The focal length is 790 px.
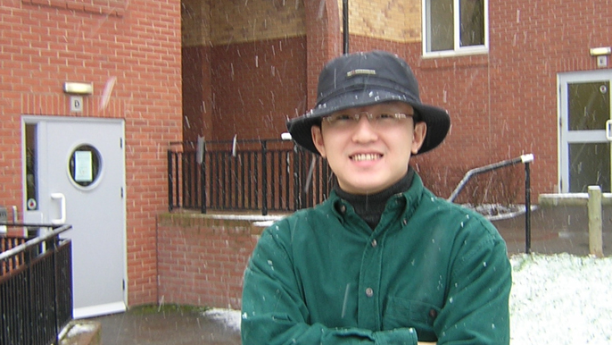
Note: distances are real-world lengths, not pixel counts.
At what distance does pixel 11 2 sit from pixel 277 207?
3.91m

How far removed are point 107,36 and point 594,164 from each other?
8990mm

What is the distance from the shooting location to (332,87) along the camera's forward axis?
2159 millimetres

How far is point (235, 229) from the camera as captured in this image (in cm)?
946

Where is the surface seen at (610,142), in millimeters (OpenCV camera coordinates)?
(5475, -537, 14073)

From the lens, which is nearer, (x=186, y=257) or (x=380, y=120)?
(x=380, y=120)

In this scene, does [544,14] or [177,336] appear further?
[544,14]

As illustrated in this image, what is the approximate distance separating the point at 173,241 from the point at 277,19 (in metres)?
6.35

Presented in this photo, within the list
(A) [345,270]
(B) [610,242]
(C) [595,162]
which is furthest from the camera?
(C) [595,162]

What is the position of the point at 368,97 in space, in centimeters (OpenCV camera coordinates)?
(16, -20, 207)

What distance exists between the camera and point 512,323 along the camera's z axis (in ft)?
21.6

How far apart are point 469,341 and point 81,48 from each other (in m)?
8.46

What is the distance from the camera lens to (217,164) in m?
10.1

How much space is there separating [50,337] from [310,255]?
4.85 metres

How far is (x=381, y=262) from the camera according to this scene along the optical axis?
208cm

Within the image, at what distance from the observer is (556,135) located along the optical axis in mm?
14578

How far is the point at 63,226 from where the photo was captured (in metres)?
7.15

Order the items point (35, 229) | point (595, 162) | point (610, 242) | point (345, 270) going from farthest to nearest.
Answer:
point (595, 162) > point (610, 242) > point (35, 229) > point (345, 270)

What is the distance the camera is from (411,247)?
2.10 meters

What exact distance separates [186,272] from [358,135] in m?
8.16

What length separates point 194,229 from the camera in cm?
989

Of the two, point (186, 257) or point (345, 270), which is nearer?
point (345, 270)

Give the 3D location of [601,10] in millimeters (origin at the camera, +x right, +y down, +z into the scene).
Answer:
(5336, -2922, 14132)
